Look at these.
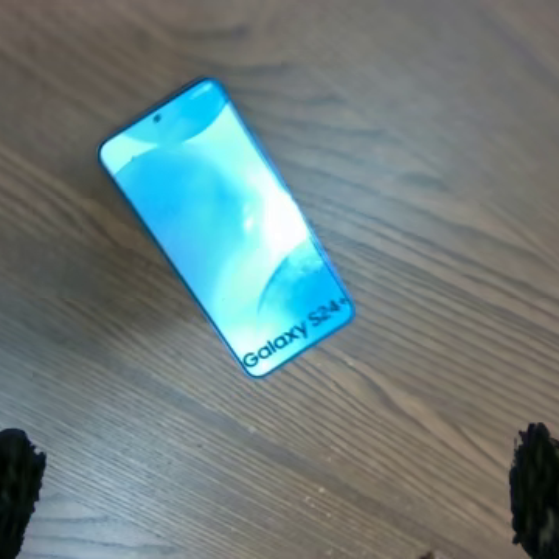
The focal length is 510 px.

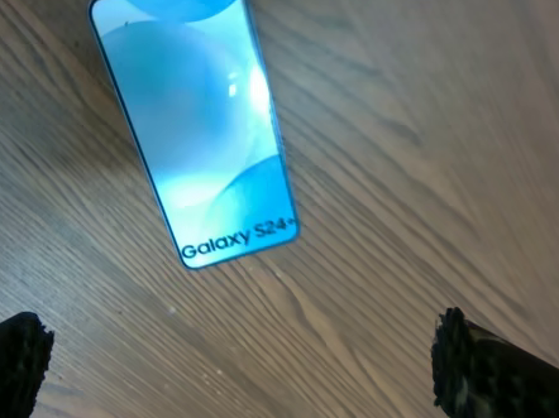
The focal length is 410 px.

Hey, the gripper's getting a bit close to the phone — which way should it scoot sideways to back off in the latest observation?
right
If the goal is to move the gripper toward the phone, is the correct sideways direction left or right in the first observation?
left
